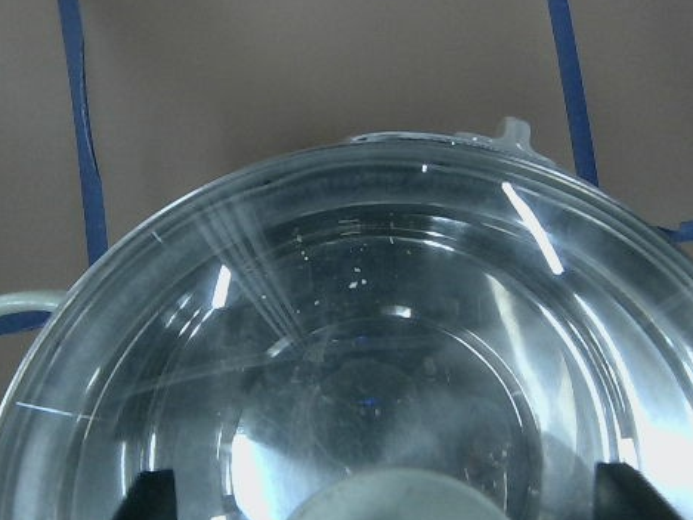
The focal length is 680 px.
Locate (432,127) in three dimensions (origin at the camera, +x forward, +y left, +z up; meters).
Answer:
(0.331, -0.042, 0.065)

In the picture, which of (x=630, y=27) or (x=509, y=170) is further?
(x=630, y=27)

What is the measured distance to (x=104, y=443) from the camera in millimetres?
223

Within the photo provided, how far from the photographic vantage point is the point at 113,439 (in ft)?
0.744

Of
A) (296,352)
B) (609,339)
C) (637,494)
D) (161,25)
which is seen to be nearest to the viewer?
(637,494)

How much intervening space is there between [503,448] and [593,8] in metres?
0.214

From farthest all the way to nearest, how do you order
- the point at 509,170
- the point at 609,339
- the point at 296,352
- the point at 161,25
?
the point at 161,25 → the point at 296,352 → the point at 609,339 → the point at 509,170

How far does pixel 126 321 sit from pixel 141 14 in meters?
0.188

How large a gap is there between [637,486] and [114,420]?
16.0cm

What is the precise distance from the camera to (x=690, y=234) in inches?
13.07

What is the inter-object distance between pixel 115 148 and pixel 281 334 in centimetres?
12.9

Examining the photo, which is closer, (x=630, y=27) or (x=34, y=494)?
(x=34, y=494)

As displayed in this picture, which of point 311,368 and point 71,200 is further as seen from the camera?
point 71,200

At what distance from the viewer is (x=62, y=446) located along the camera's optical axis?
0.683ft

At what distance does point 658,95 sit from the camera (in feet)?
1.087

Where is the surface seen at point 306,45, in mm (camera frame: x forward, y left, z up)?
(331, 20, 106)

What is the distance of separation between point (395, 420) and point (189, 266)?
5.15 inches

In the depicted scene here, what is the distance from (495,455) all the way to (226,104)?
20.4 centimetres

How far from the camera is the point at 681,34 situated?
1.086ft

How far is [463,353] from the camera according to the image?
0.291 meters

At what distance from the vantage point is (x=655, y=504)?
0.414 feet

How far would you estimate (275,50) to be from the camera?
0.331 metres

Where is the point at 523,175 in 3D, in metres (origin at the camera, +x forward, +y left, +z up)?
(0.200, -0.052, 0.025)
